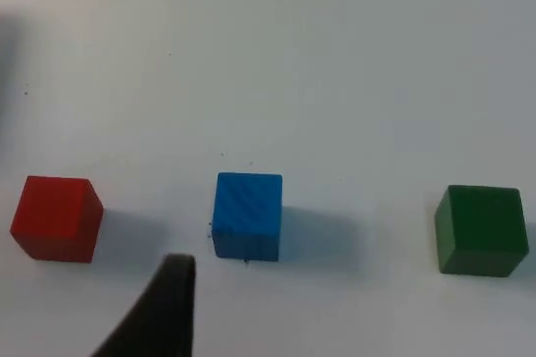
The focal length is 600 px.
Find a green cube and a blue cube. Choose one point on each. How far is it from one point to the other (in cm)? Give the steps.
Green cube: at (483, 228), depth ≈ 41.5 cm
Blue cube: at (249, 216), depth ≈ 43.4 cm
Offset in the image plane ≈ 15.8 cm
Depth offset = 43.4 - 41.5 = 1.9 cm
Distance = √(offset in the image plane² + depth offset²) = √(15.8² + 1.9²) = 15.9 cm
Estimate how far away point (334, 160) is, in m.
0.512
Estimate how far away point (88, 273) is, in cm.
47.4
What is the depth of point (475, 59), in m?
0.560
